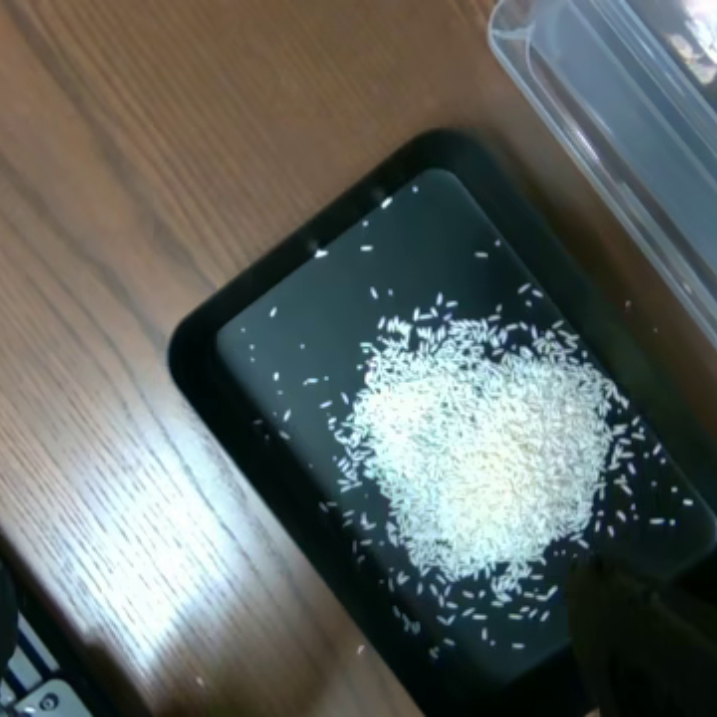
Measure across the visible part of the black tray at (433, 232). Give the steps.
True size ≈ 20.4 cm
Edges: (321, 573), (631, 339)
Size in the image = sqrt((631 - 321)^2 + (573 - 339)^2) = 388 px
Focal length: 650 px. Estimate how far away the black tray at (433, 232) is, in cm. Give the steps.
Depth = focal length * true size / size in the image = 650 * 20.4 / 388 = 34.2 cm
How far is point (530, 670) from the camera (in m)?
0.348
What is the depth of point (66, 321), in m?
0.371
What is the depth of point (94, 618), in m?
0.380
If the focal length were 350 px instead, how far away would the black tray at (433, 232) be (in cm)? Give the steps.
Depth = focal length * true size / size in the image = 350 * 20.4 / 388 = 18.4 cm
